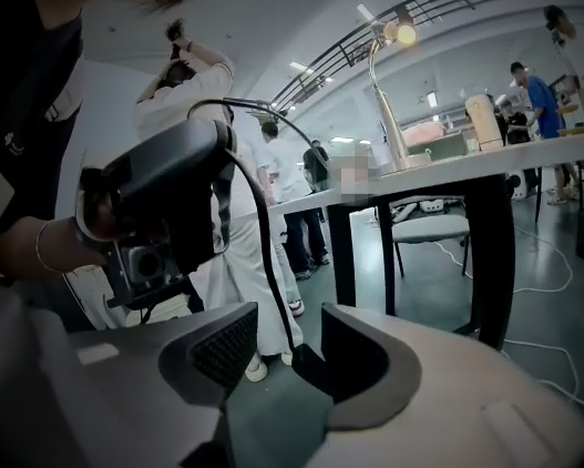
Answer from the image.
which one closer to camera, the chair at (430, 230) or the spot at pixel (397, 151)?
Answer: The spot at pixel (397, 151).
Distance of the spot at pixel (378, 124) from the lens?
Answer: ~94.5 inches.
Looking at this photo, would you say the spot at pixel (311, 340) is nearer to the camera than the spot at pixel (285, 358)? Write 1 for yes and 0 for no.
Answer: 0
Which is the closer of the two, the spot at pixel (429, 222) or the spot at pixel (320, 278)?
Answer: The spot at pixel (429, 222).
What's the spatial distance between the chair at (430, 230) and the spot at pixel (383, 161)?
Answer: ~97.0 inches.
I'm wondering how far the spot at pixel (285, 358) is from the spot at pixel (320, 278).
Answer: ~32.9 inches.
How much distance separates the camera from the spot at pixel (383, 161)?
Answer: ~101.3 inches.
